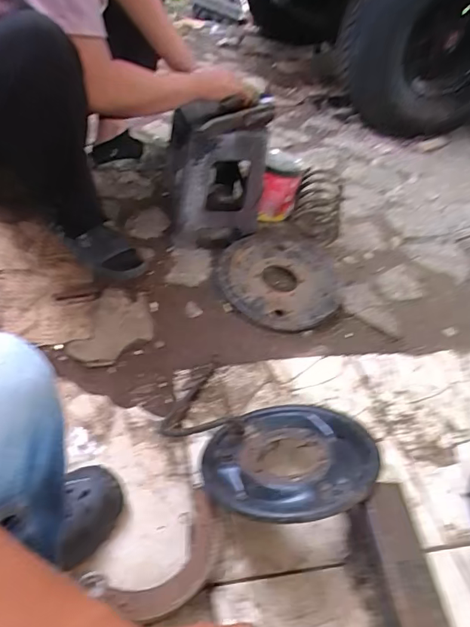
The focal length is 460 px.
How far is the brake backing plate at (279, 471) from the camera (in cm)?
72.5
